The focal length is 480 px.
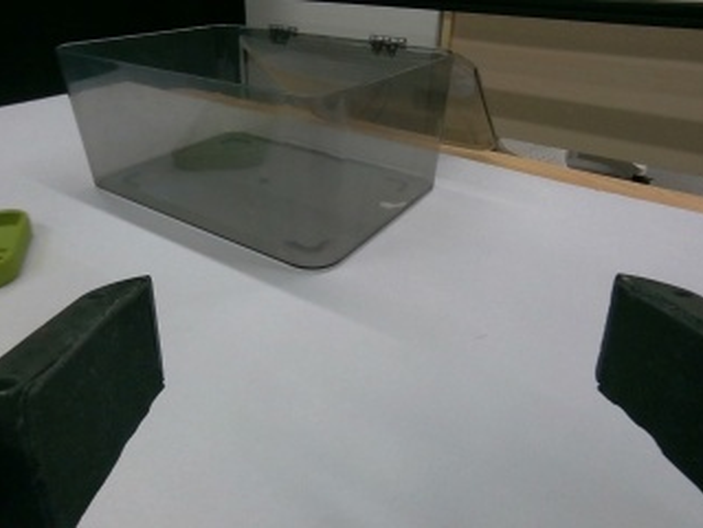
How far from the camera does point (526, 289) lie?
263mm

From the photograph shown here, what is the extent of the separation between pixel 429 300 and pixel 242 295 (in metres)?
0.098

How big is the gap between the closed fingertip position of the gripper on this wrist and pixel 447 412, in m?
0.099

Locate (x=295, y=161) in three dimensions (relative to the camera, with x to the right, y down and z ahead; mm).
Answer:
(-28, -51, 236)

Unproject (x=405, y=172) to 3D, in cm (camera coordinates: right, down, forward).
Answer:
(3.5, -5.9, 31.3)

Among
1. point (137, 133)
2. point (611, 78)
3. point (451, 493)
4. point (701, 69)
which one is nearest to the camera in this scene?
point (451, 493)

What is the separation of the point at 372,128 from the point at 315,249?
0.072m

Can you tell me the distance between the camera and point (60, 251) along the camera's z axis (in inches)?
11.00

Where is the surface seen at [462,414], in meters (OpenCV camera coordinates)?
(0.044, 0.059, 0.189)

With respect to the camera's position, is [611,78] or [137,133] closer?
[137,133]

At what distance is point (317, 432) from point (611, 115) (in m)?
1.331

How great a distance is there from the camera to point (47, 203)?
33.2 cm

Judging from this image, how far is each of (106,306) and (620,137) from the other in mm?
1425

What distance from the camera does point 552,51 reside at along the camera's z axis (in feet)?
4.041

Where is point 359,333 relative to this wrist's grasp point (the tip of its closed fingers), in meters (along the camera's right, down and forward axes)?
(-0.002, 0.027, 0.116)

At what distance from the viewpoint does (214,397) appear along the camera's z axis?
19.2cm

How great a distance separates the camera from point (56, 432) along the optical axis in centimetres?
6.1

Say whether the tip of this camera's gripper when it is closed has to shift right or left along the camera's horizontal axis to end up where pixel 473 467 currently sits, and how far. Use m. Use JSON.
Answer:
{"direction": "right", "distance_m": 0.037}

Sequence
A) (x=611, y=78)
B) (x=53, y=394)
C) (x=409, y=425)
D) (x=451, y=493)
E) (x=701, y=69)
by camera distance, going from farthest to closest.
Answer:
(x=611, y=78)
(x=701, y=69)
(x=409, y=425)
(x=451, y=493)
(x=53, y=394)

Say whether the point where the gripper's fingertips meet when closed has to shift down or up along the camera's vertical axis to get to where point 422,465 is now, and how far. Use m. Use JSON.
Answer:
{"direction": "down", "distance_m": 0.065}

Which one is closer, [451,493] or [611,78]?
[451,493]

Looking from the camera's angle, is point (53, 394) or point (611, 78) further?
point (611, 78)

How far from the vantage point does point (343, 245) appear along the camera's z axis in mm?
273

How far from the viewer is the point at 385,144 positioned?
27.4cm

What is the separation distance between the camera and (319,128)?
22.5cm

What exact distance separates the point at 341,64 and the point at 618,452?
326mm

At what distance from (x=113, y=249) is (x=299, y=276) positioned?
118 millimetres
